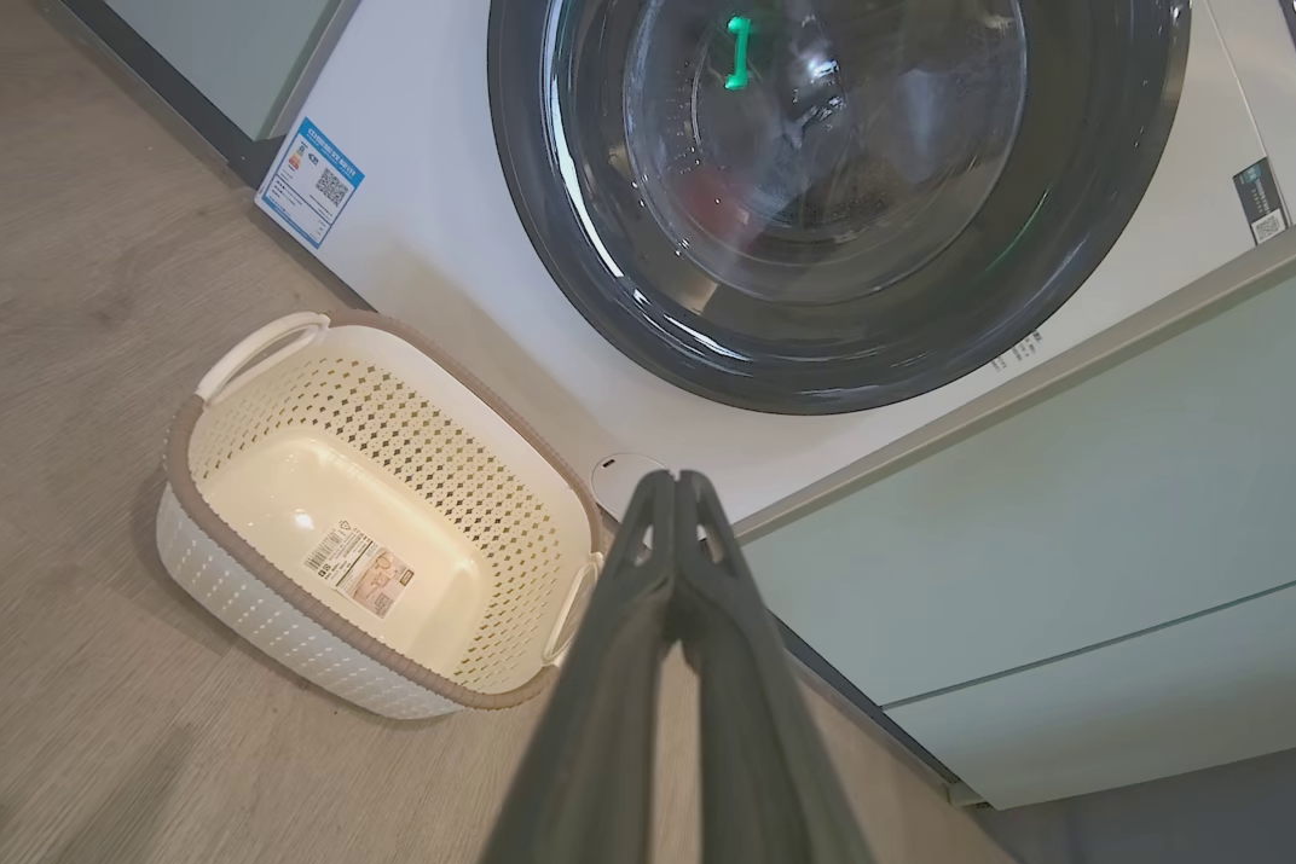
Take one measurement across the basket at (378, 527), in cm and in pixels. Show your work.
Actual size: about 25.0 cm
Edges: (279, 662), (483, 387)
Apparent size = sqrt((483 - 279)^2 + (662 - 387)^2) = 342 px
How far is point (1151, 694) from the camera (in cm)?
80.1
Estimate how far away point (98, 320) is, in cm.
45.6
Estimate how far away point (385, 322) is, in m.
0.479
